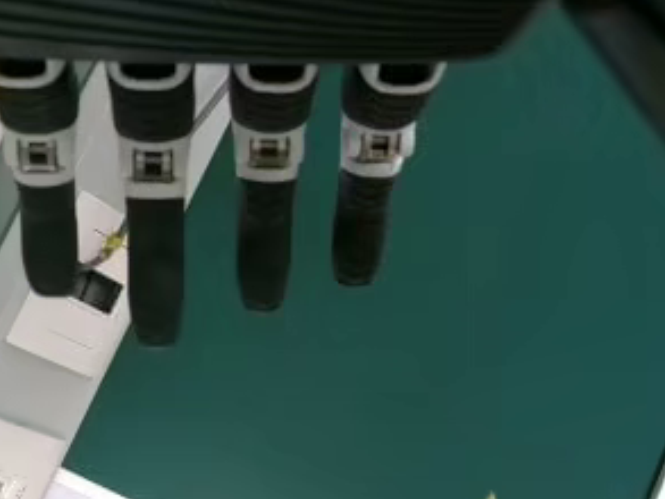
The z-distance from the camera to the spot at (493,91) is 29.6 inches.
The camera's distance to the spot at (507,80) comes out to 29.8 inches.
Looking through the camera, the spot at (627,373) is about 30.1 inches away.
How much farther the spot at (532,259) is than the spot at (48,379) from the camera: 7.0 inches.
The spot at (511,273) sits 29.1 inches from the camera.
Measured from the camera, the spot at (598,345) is 29.8 inches away.
